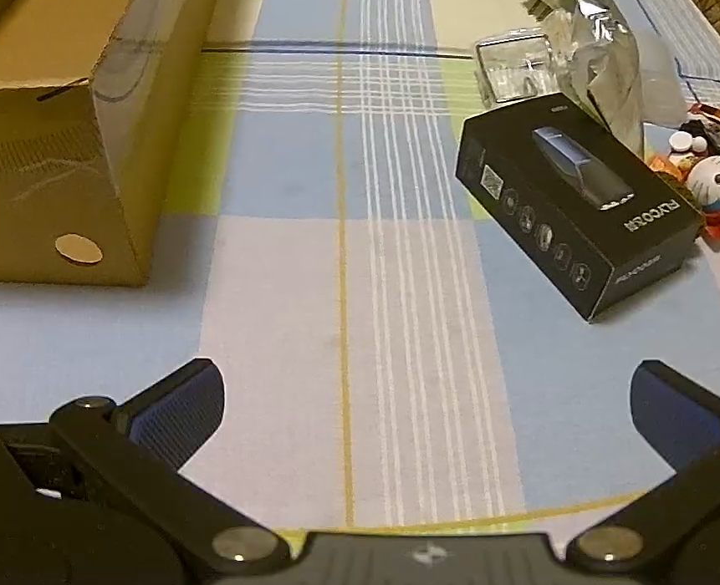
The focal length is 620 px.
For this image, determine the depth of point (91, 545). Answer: 6.2 centimetres
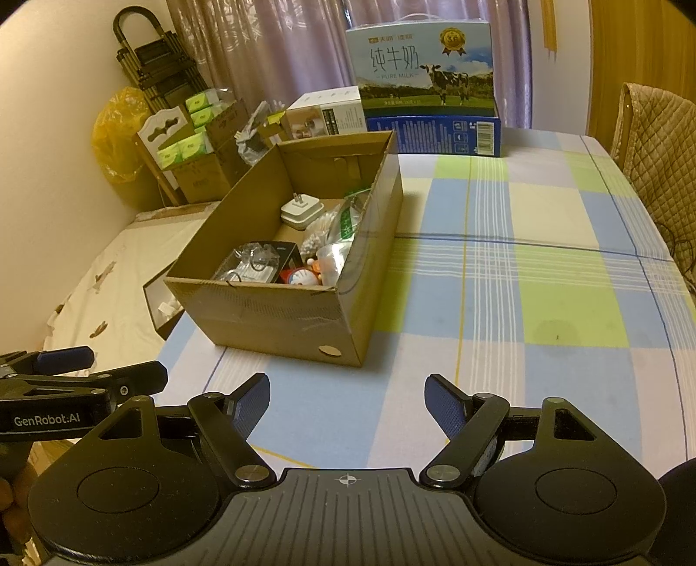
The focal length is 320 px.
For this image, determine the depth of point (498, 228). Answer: 45.7 centimetres
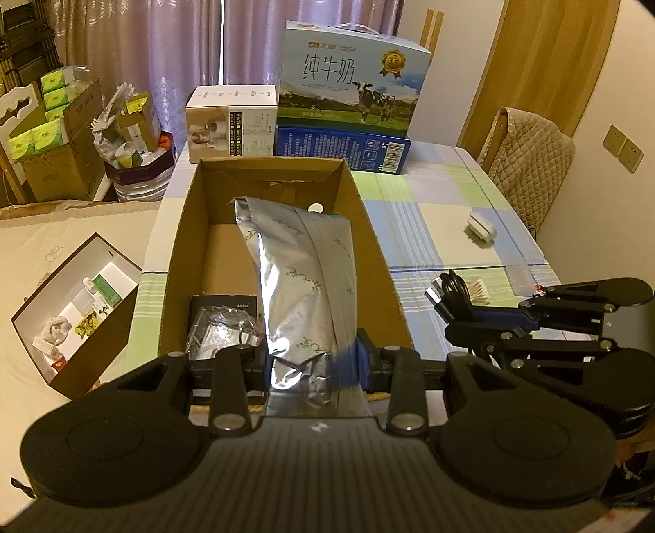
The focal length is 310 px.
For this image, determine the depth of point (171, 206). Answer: 50.6 centimetres
